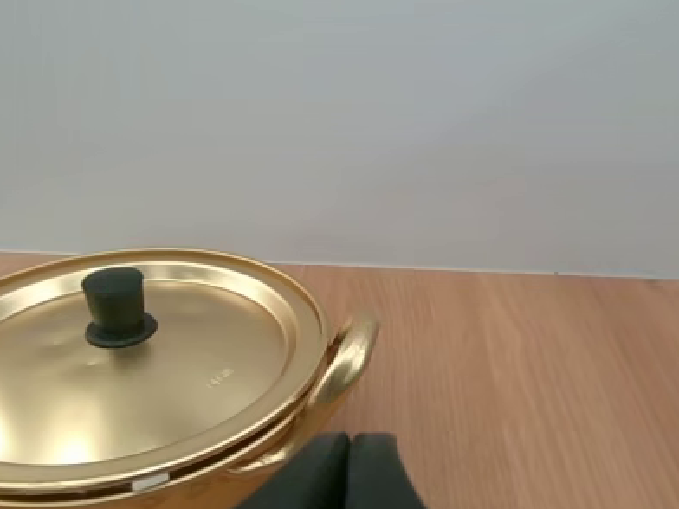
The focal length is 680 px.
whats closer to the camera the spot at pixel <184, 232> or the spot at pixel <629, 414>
the spot at pixel <629, 414>

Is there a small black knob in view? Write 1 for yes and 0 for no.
1

